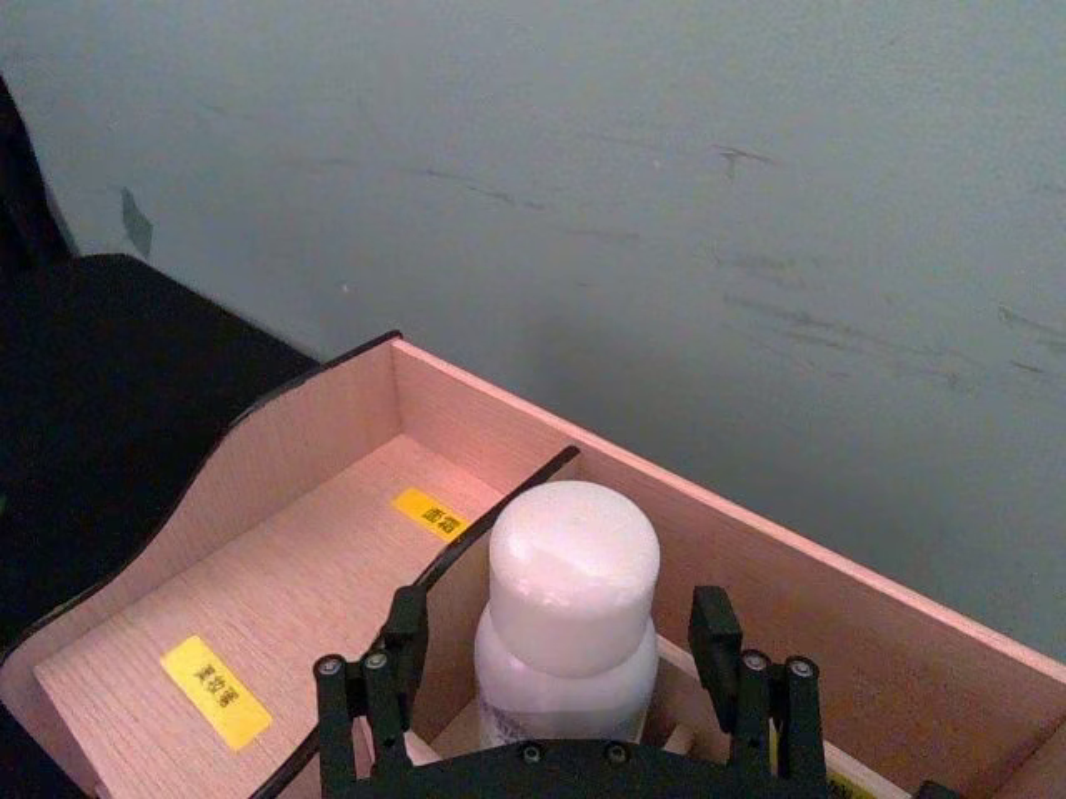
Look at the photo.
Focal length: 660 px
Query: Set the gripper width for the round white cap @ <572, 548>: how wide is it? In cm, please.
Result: 3.3 cm
